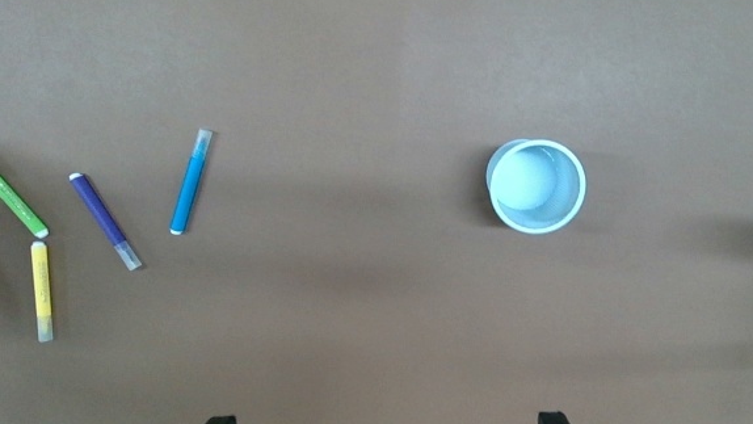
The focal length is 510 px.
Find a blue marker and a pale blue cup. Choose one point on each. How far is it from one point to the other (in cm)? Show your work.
Blue marker: at (200, 152), depth: about 58.7 cm
Pale blue cup: at (534, 175), depth: about 56.6 cm
Gap in the image plane: about 38.4 cm
Depth gap = 58.7 - 56.6 = 2.1 cm
Straight-line distance = sqrt(gap in the image plane^2 + depth gap^2) = sqrt(38.4^2 + 2.1^2) = 38.5 cm
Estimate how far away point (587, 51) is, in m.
0.543
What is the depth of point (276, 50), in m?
0.564
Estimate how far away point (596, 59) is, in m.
0.544
